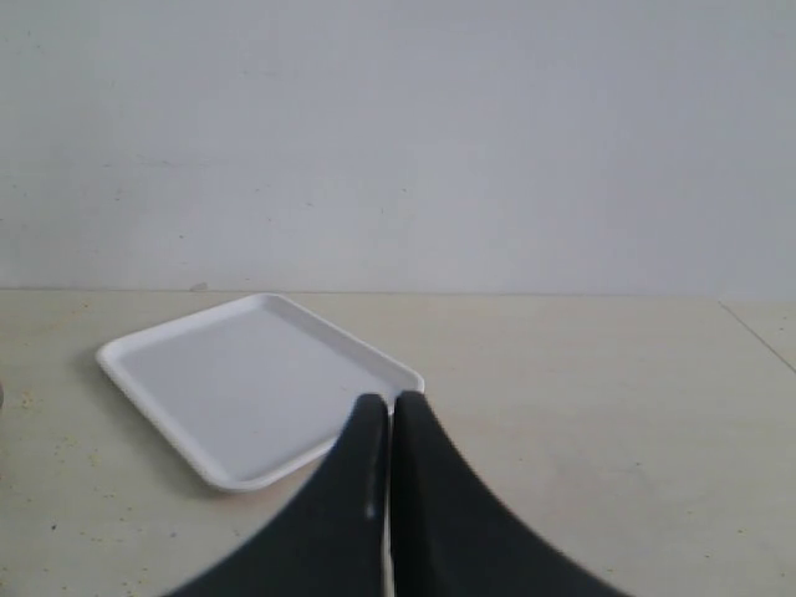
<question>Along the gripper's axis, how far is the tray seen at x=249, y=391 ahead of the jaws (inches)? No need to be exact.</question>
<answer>Still 14 in.</answer>
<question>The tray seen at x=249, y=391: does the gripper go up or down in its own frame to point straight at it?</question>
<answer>The gripper should go down.</answer>
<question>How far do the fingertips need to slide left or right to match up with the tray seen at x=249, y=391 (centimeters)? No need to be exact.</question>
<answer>For the tray seen at x=249, y=391: 12 cm left.</answer>
